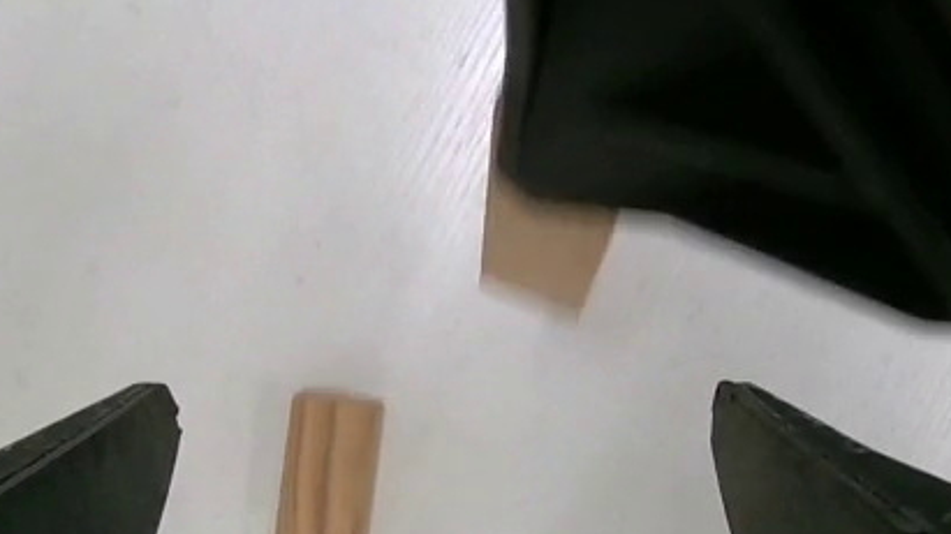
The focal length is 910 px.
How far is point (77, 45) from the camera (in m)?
0.331
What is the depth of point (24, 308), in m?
0.336
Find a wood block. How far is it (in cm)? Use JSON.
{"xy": [334, 440], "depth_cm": 31.2}
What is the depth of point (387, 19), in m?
0.318
